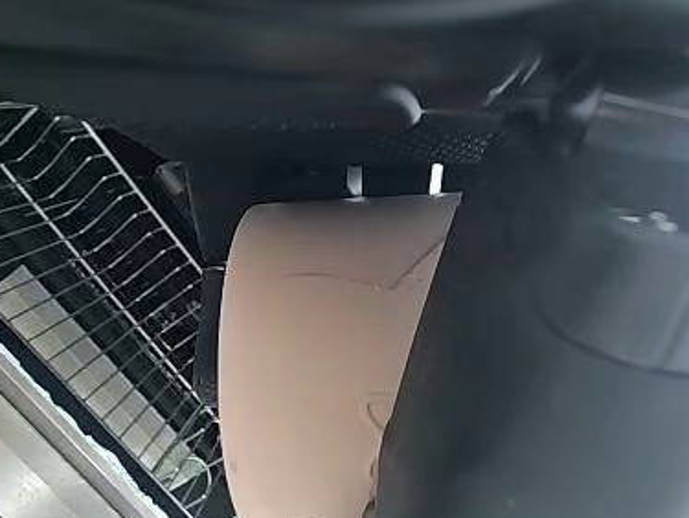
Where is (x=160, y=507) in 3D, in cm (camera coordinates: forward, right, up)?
(27.9, -9.1, -12.4)

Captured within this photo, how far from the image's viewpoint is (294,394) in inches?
3.89

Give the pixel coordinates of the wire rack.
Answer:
(65, 270)

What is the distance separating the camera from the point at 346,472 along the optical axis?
0.328 feet

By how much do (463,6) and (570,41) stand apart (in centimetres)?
1.2

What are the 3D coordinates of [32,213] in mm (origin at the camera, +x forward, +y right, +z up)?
(607, -331, 48)

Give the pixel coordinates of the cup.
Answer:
(340,381)

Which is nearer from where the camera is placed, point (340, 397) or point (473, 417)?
point (473, 417)

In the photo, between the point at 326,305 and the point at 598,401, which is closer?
the point at 598,401

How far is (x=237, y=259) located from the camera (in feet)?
0.330

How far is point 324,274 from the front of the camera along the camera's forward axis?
9.7cm

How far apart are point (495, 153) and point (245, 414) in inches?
2.50

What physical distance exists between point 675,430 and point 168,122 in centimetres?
7.1

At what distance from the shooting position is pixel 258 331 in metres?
0.098

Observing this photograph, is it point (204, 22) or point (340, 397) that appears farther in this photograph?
point (340, 397)

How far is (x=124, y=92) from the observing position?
6.2 cm

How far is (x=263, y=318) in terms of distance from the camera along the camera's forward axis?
9.8 cm

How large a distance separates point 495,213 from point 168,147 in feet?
0.184

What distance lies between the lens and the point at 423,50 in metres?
0.053
